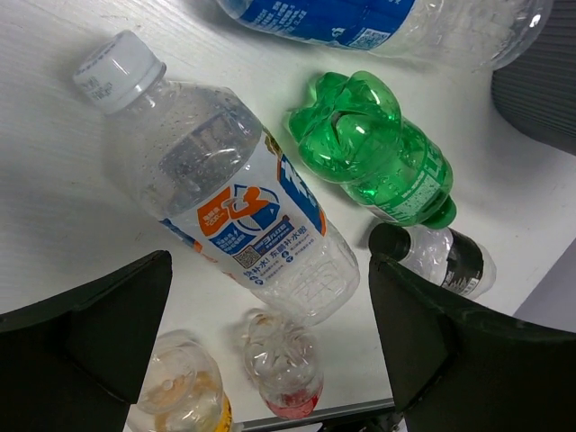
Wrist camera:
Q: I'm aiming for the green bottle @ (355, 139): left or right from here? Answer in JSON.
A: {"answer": "right"}
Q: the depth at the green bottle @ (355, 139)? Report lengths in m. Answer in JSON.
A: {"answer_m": 0.185}
